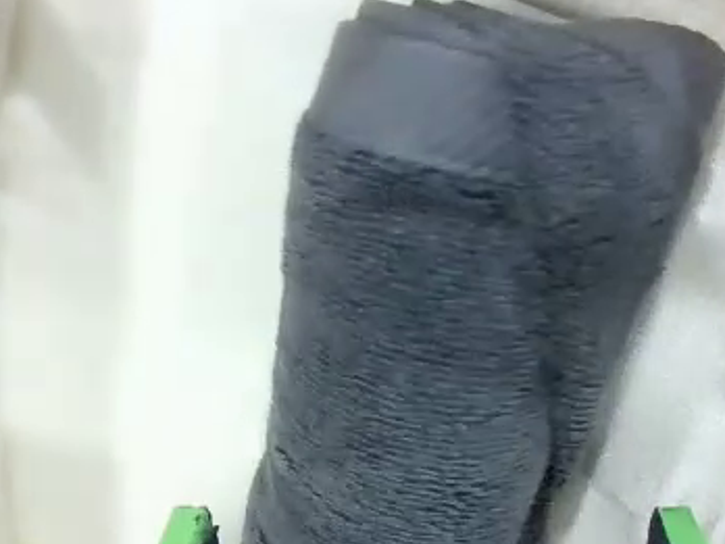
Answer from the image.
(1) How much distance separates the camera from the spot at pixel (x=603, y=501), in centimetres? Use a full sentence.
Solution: From the lens, the spot at pixel (x=603, y=501) is about 20 cm away.
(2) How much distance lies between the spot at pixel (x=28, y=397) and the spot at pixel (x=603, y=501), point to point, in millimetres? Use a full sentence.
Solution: The vector from the spot at pixel (x=28, y=397) to the spot at pixel (x=603, y=501) has a length of 183 mm.
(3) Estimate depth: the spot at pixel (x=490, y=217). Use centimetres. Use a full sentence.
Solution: From the lens, the spot at pixel (x=490, y=217) is about 12 cm away.
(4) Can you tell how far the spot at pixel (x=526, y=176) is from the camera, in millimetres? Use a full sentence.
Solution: In camera coordinates, the spot at pixel (x=526, y=176) has a depth of 118 mm.
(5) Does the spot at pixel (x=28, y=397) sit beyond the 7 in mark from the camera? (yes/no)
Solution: yes
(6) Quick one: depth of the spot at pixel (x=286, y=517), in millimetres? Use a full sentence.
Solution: The camera sees the spot at pixel (x=286, y=517) at a depth of 145 mm.
